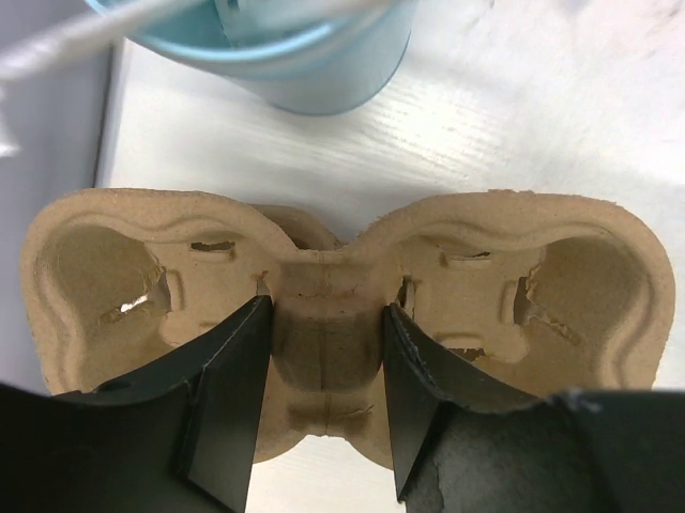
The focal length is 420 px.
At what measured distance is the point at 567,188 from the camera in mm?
249

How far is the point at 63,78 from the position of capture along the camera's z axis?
252 mm

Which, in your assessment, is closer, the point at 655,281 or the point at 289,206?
the point at 655,281

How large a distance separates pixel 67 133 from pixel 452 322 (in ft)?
0.867

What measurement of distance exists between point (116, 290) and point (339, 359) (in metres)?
0.092

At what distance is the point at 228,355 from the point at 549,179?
8.93 inches

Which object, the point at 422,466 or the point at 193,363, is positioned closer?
the point at 422,466

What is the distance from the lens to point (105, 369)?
155mm

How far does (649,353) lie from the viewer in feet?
0.423

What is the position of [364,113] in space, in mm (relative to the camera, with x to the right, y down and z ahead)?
(14, -87, 248)

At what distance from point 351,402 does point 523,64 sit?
0.209m

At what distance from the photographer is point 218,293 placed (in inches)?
6.74

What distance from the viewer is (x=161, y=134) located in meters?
0.260

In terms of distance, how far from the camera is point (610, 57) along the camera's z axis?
9.08 inches

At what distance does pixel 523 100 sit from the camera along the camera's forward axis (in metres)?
0.240

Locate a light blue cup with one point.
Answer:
(310,53)

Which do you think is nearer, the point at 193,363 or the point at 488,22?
the point at 193,363

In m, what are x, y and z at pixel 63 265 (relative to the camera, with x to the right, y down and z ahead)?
(-0.094, 0.001, 0.141)

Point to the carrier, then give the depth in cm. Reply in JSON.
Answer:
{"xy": [514, 267], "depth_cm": 16.3}
